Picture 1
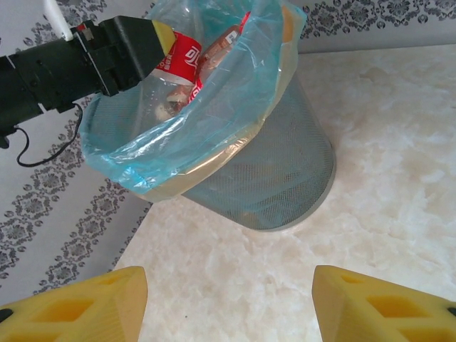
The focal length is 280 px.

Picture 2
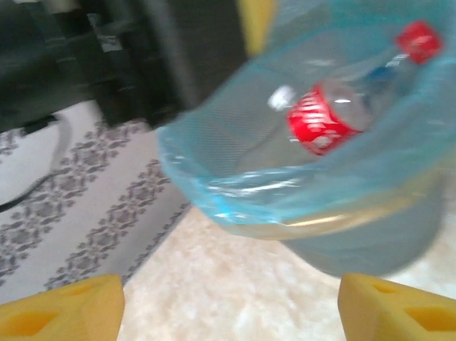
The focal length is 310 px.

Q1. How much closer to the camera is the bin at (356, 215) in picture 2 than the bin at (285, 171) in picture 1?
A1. 5.8 inches.

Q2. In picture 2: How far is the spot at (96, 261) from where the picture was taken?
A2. ~25.1 inches.

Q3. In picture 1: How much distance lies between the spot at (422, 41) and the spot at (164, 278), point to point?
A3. ~24.0 inches.

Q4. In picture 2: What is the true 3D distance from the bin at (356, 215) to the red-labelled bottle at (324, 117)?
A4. ~4.0 inches.

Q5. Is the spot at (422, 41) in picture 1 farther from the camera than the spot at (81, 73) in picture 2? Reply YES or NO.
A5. YES.

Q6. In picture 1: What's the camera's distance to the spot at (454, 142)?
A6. ~14.0 inches.

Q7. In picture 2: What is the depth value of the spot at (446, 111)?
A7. ~6.9 inches.

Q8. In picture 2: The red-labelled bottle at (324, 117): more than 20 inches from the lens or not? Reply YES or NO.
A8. NO.

